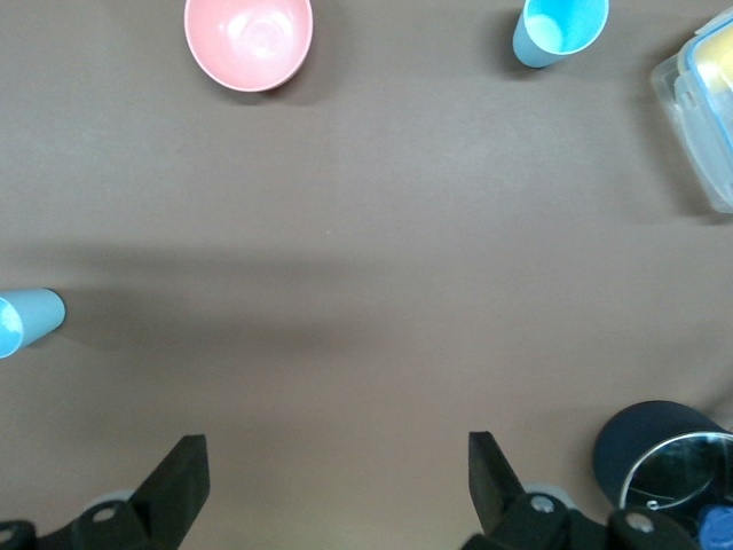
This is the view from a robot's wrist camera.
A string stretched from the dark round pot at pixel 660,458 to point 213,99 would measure 67.8cm.
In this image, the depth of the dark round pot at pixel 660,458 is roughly 52.2cm.
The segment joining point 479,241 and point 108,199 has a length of 45.8cm.
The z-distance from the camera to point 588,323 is 54.2cm.
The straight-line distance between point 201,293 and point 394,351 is 25.5cm.
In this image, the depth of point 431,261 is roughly 53.8cm.
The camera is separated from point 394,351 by 56.1cm.
